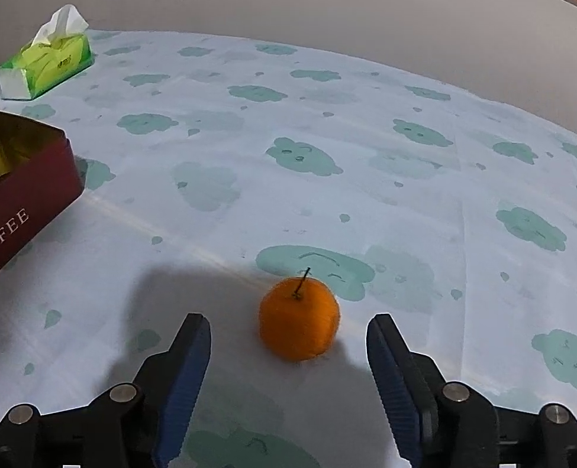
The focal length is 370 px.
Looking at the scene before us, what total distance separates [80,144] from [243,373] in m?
0.273

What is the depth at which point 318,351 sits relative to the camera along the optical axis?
0.533 feet

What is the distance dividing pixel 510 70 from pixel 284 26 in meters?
0.497

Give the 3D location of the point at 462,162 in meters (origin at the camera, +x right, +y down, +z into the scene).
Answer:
(0.168, -0.069, 0.319)

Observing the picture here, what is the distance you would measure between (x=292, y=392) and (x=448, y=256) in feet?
0.461

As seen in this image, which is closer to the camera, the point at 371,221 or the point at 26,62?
the point at 371,221

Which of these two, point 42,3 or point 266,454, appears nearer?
point 266,454

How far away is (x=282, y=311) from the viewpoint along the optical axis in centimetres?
15.9

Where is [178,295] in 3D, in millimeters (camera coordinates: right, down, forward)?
(-62, 34, 196)

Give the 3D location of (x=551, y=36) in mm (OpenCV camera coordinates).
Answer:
(517, -386, 497)

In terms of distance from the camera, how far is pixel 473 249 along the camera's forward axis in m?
0.236

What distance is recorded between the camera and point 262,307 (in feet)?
0.549

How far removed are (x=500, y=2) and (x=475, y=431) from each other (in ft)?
2.487

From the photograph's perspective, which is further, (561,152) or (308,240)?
(561,152)

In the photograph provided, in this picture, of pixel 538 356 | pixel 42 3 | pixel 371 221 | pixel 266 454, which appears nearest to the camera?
pixel 266 454

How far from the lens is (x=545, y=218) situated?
0.269 m

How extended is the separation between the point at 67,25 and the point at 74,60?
5.9 cm

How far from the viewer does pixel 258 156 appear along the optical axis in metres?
0.297

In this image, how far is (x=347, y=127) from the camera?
346 mm

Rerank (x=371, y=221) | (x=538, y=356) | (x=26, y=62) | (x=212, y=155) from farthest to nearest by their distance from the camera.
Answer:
(x=26, y=62)
(x=212, y=155)
(x=371, y=221)
(x=538, y=356)

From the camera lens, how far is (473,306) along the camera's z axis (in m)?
0.200

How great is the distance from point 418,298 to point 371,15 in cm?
65.9

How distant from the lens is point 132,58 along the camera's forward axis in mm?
487
